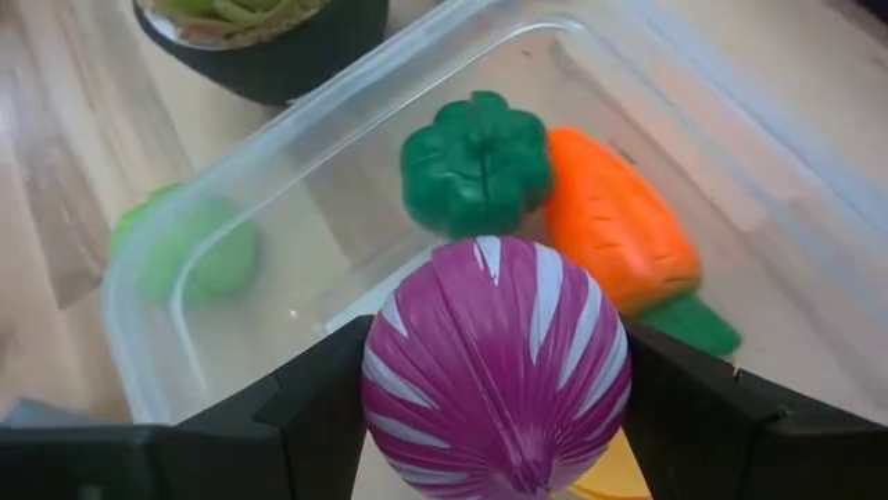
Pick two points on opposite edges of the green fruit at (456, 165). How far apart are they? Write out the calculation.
Real size ~ 4.4 cm
Endpoints: (402, 170), (547, 158)
Apparent size = sqrt((547 - 402)**2 + (170 - 158)**2) = 145 px
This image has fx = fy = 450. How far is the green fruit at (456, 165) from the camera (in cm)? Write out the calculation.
Distance = focal length * real size / apparent size = 450 * 4.4 / 145 = 13.7 cm
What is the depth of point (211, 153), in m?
0.220
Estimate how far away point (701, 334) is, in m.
0.123
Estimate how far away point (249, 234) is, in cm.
19.3
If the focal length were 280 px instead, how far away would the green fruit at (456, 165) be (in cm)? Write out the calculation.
Distance = focal length * real size / apparent size = 280 * 4.4 / 145 = 8.5 cm
